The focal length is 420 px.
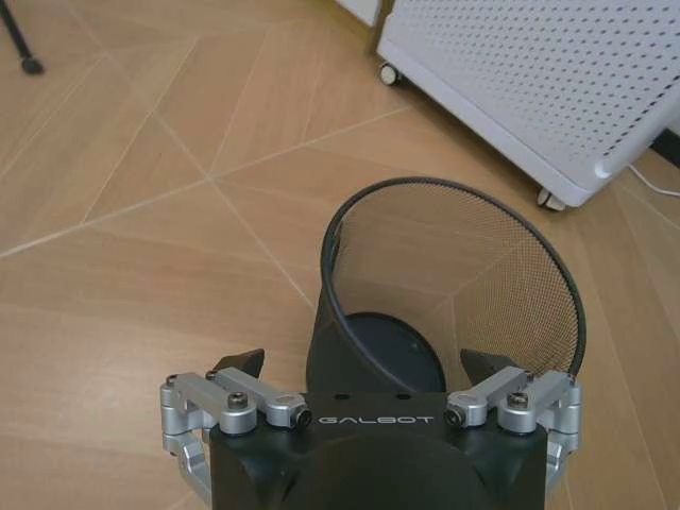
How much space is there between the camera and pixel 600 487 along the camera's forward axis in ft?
1.793

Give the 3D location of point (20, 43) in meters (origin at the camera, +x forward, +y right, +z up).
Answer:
(0.739, -0.571, 0.389)

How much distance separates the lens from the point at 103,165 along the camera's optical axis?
2.218 feet

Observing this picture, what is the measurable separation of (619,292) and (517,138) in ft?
1.114

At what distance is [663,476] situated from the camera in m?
0.574

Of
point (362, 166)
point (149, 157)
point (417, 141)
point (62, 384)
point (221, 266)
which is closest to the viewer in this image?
point (62, 384)

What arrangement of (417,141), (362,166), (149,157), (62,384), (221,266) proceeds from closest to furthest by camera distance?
(62,384)
(221,266)
(149,157)
(362,166)
(417,141)

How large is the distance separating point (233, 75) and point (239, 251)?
1.518 ft

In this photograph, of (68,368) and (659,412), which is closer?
(68,368)

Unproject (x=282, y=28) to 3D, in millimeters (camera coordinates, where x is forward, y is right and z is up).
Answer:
(1044, -150, 587)

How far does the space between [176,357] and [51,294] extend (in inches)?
7.30

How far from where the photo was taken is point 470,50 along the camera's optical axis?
0.786 m

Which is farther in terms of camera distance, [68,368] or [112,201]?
[112,201]

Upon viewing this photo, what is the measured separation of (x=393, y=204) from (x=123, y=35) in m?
0.811

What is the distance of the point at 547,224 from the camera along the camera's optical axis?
0.824 meters

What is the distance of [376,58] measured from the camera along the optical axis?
104.7 cm

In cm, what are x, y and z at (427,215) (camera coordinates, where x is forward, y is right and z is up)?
(45.6, 9.3, 5.1)

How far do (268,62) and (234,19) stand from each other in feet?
0.617

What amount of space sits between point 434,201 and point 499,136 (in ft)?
1.519

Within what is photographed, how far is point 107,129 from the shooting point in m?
0.723

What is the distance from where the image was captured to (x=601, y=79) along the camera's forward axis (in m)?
0.644

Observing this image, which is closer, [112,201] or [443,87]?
[112,201]

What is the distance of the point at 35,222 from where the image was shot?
591 mm
